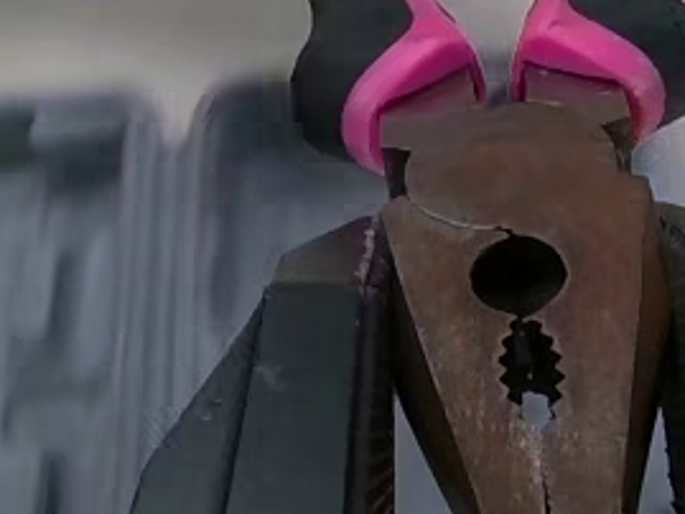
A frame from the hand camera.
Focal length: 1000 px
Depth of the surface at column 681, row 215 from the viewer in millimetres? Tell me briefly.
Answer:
It's roughly 92 mm from the lens.
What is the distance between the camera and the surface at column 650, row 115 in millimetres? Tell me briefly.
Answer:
Estimated at 112 mm.
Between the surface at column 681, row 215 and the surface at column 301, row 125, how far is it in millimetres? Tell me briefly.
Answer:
roughly 53 mm
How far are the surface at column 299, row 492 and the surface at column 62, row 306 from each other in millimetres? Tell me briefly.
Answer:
I get 199 mm.
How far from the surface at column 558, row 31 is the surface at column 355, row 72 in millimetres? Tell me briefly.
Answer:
Looks like 25 mm.
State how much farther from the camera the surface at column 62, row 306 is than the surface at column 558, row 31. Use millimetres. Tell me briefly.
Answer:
I'd say 141 mm.
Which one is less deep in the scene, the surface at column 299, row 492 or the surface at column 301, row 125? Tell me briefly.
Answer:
The surface at column 299, row 492 is closer.
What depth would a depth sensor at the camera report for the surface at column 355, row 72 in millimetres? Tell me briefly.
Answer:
118 mm.
